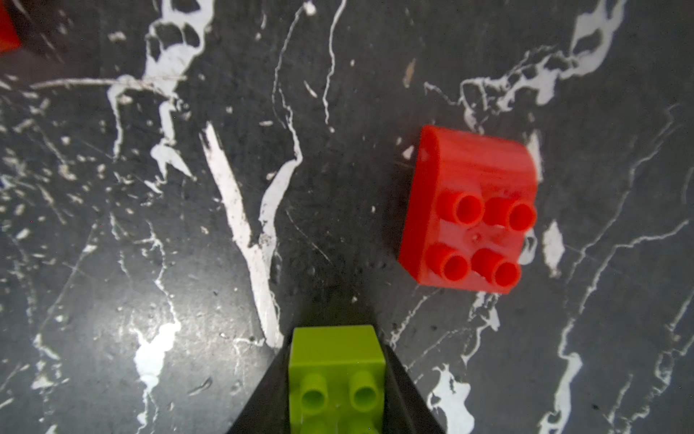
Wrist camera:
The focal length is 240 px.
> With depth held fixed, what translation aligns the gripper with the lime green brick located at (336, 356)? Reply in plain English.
Approximately 0.0 inches to the left and 0.6 inches up.
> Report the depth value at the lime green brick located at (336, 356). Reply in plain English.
Looks like 3.1 inches.
